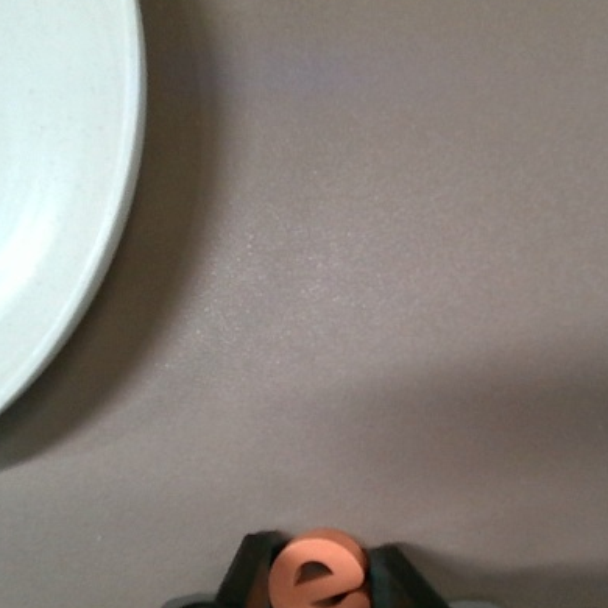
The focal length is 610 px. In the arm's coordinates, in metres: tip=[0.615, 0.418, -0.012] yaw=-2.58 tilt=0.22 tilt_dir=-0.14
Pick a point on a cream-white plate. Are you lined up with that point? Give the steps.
Cream-white plate: at (8, 78)
Where the gripper would land: (330, 572)
Offset right in the picture ≈ -0.085 m
Offset up in the picture ≈ 0.136 m
Picture right, in the arm's axes = (cos(yaw), sin(yaw)) = (cos(-2.58), sin(-2.58)) = (-0.846, -0.533)
Picture up, in the arm's axes = (-sin(yaw), cos(yaw)) = (0.533, -0.846)
Move = offset right × picture right + offset up × picture up = -0.085 × (-0.846, -0.533) + 0.136 × (0.533, -0.846) = (0.144, -0.070) m
Target = tip + move = (0.615, 0.418) + (0.144, -0.070) = (0.759, 0.348) m
Distance to move = √(0.144² + (-0.070)²) = 0.160 m
Lined up (within 0.02 m)? 0.160 ≥ 0.02, so no
